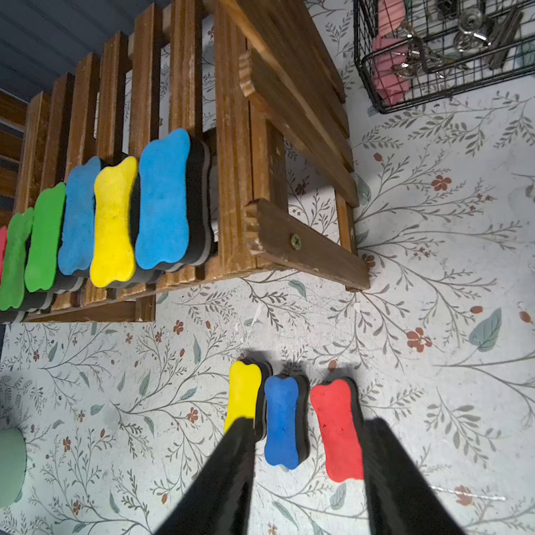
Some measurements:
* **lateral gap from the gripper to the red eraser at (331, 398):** 1.6 centimeters to the right
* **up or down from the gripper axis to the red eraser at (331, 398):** down
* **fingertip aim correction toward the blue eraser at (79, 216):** 15.3 centimeters to the left, then 2.5 centimeters up
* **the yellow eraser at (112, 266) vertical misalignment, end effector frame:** 0.9 centimeters up
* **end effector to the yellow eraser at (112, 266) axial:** 8.9 centimeters
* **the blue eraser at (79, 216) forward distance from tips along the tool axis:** 12.5 centimeters
